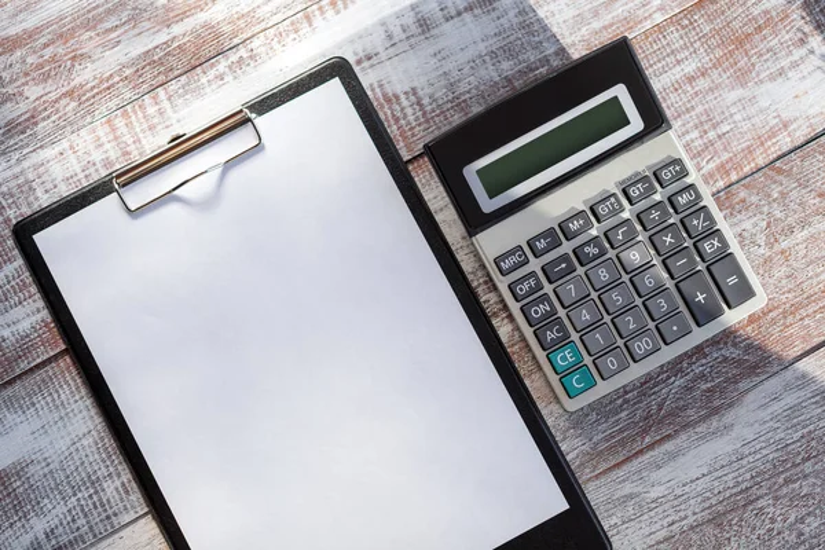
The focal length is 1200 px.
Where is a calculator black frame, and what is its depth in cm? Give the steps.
Position in the image: (534, 117)
Edges: (443, 180), (641, 70)
Apparent size = sqrt((641 - 443)^2 + (180 - 70)^2) = 227 px
True size ≈ 13.6 cm
Distance from the camera = focal length * true size / apparent size = 1200 * 13.6 / 227 = 71.9 cm
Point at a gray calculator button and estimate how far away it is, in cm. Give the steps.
Position in the image: (700, 299)
Edges: (689, 277), (712, 319)
Apparent size = sqrt((712 - 689)^2 + (319 - 277)^2) = 48 px
True size ≈ 2.9 cm
Distance from the camera = focal length * true size / apparent size = 1200 * 2.9 / 48 = 72.5 cm
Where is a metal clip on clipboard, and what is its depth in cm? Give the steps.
Position in the image: (179, 153)
Edges: (117, 191), (252, 118)
Apparent size = sqrt((252 - 117)^2 + (191 - 118)^2) = 153 px
True size ≈ 8.9 cm
Distance from the camera = focal length * true size / apparent size = 1200 * 8.9 / 153 = 69.8 cm
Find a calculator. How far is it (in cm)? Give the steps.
Position in the image: (596, 226)
Edges: (521, 91), (667, 360)
Apparent size = sqrt((667 - 521)^2 + (360 - 91)^2) = 306 px
True size ≈ 18.5 cm
Distance from the camera = focal length * true size / apparent size = 1200 * 18.5 / 306 = 72.5 cm
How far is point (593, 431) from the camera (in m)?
0.77
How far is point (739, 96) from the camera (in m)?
0.77
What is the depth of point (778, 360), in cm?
77.3
